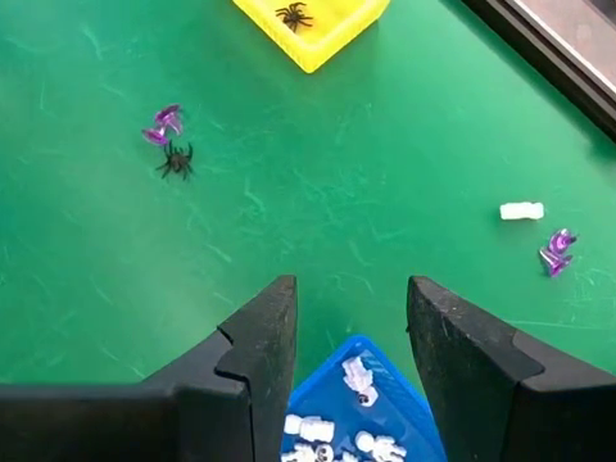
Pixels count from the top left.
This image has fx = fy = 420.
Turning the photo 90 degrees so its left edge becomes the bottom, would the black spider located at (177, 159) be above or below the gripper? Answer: Below.
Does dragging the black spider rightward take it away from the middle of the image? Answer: No.
